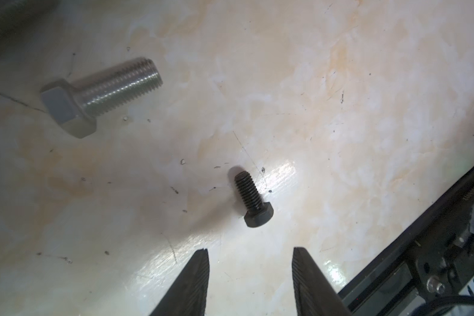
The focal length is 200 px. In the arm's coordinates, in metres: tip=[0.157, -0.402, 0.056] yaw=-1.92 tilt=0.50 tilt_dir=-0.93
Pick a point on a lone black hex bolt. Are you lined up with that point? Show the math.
Lone black hex bolt: at (254, 201)
Where the gripper would land: (227, 224)
Offset right in the image ≈ 0.015 m
Offset up in the image ≈ 0.016 m
Image right, in the arm's axes = (cos(yaw), sin(yaw)) = (cos(-1.92), sin(-1.92)) = (-0.342, -0.940)
Image up, in the arm's axes = (-sin(yaw), cos(yaw)) = (0.940, -0.342)
Move = offset right · image right + offset up · image up = 0.015 · (-0.342, -0.940) + 0.016 · (0.940, -0.342) = (0.010, -0.020) m
Target = tip + move = (0.157, -0.402) + (0.010, -0.020) = (0.167, -0.422) m
Length of the move = √(0.010² + (-0.020)²) = 0.022 m
Lined up (within 0.02 m)? 0.022 ≥ 0.02, so no
